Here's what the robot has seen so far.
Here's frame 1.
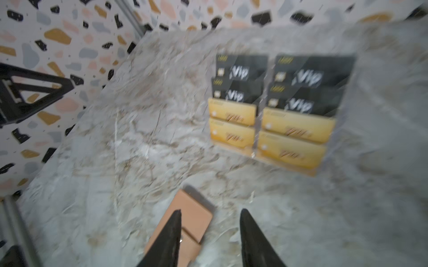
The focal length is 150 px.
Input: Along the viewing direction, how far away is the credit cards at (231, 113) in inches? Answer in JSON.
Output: {"estimate_in": 9.9}
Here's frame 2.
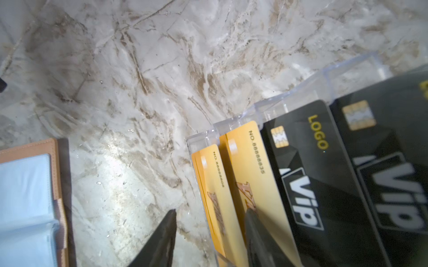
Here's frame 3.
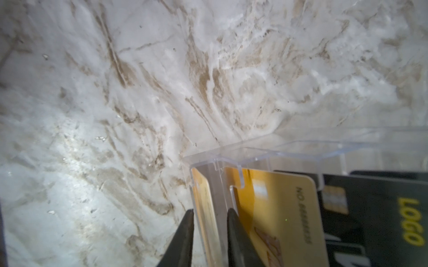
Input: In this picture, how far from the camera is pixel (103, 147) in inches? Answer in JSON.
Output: {"estimate_in": 4.4}
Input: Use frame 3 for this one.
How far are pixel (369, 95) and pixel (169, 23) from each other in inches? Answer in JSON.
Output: {"estimate_in": 8.0}
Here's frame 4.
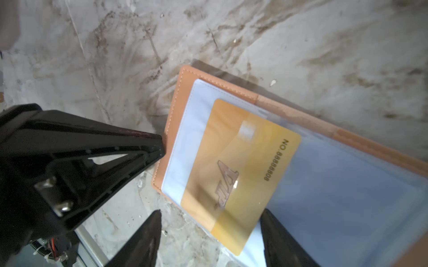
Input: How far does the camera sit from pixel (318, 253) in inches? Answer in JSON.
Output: {"estimate_in": 3.2}
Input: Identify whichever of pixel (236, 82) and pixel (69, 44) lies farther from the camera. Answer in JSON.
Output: {"estimate": "pixel (69, 44)"}
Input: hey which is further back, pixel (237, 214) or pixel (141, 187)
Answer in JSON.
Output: {"estimate": "pixel (141, 187)"}
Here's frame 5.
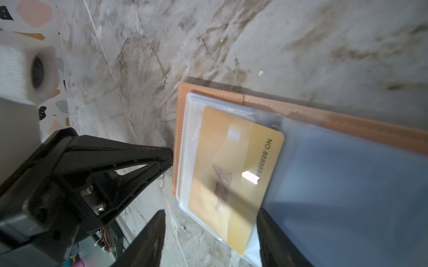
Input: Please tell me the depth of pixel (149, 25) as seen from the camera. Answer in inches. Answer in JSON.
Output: {"estimate_in": 5.8}
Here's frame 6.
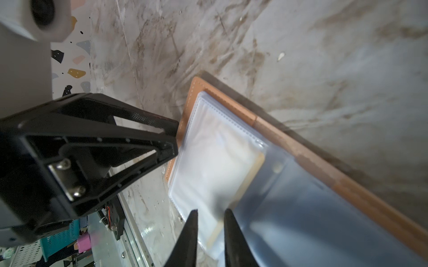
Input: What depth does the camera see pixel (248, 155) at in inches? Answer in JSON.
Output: {"estimate_in": 3.4}
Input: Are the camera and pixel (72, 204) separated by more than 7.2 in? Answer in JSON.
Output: {"estimate": false}
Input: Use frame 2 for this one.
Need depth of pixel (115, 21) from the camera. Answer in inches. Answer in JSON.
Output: {"estimate_in": 7.0}
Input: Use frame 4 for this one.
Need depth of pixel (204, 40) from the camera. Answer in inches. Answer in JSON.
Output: {"estimate_in": 4.3}
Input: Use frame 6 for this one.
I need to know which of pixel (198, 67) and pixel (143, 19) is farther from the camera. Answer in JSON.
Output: {"estimate": "pixel (143, 19)"}
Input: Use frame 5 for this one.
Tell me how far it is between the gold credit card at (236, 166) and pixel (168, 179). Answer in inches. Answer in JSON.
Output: {"estimate_in": 3.7}
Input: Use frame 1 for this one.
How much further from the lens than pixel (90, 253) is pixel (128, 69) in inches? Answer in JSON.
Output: {"estimate_in": 10.4}
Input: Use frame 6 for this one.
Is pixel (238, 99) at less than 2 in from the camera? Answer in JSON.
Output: {"estimate": false}
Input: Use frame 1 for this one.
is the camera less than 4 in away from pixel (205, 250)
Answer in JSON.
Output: {"estimate": false}
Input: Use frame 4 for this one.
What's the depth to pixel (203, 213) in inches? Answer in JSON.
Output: {"estimate_in": 4.3}
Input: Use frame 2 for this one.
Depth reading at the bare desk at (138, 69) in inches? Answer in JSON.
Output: {"estimate_in": 6.7}
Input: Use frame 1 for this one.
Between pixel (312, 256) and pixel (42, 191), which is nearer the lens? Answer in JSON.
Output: {"estimate": "pixel (312, 256)"}
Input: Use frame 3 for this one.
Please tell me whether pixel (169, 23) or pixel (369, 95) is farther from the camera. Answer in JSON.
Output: {"estimate": "pixel (369, 95)"}
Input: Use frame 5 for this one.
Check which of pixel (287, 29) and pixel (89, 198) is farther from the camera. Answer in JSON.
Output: {"estimate": "pixel (89, 198)"}
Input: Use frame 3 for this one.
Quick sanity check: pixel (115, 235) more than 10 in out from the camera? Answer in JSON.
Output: {"estimate": false}
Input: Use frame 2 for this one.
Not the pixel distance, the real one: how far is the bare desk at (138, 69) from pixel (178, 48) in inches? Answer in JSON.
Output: {"estimate_in": 2.0}
